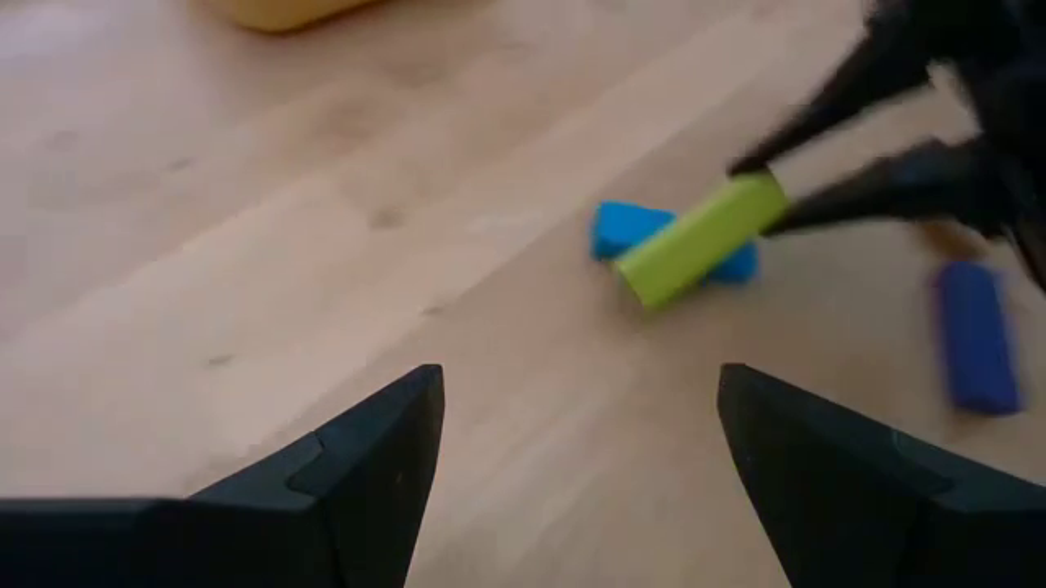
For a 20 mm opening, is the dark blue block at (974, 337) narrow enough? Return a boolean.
false

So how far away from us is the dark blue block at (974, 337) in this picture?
~250 mm

